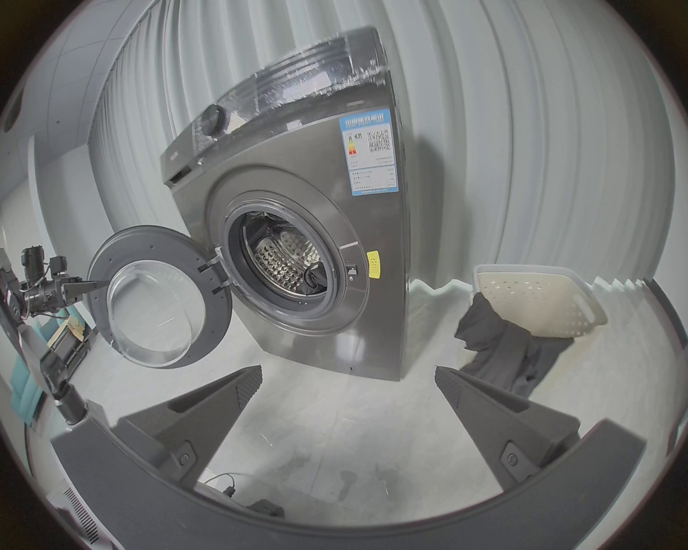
Calculate the distance from the spot at [355, 115] to the hanging garment at [502, 352]. Use inches.
approx. 18.5 inches
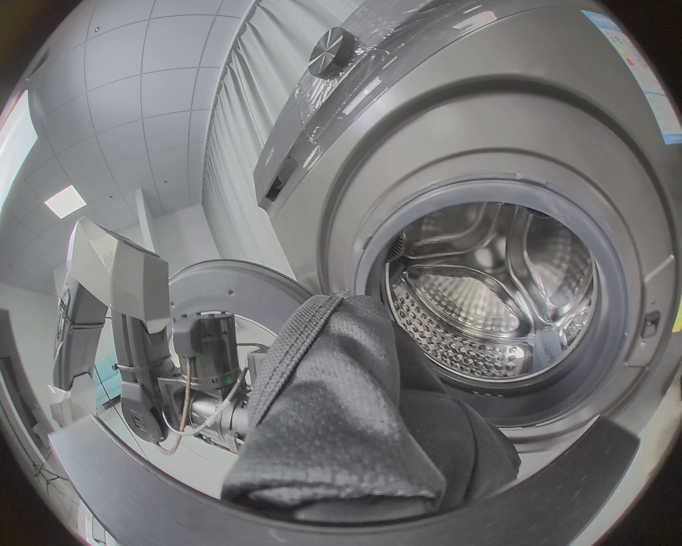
Calculate the distance from the drum at [490, 285] to the spot at [283, 160]. Use inches.
approx. 19.7 inches
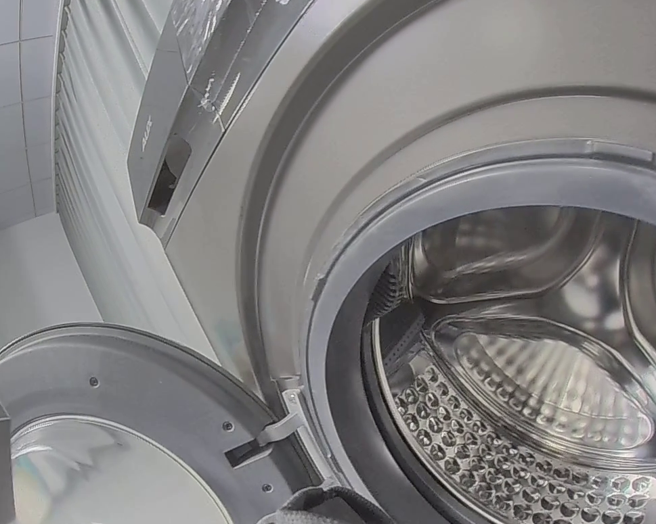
Calculate the distance from the drum at [585, 385] to the spot at [430, 277]. Use inches.
approx. 10.3 inches
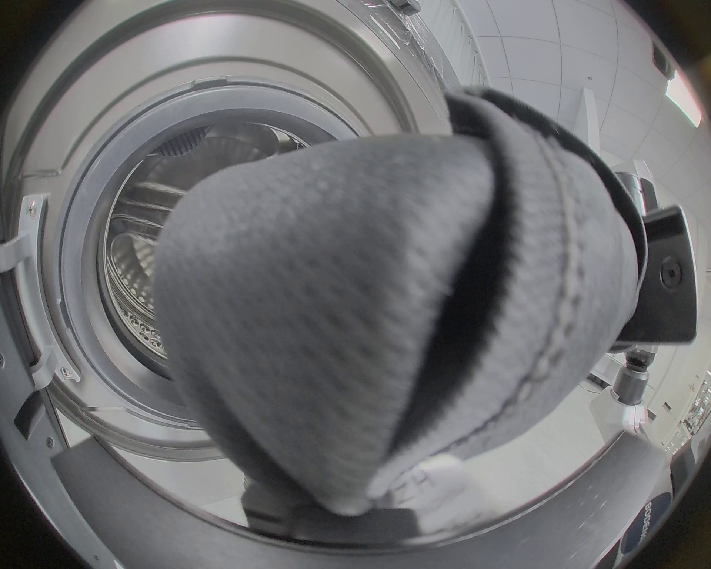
Calculate the distance from the spot at [428, 129] to the spot at [409, 128]. Use inches.
approx. 1.5 inches
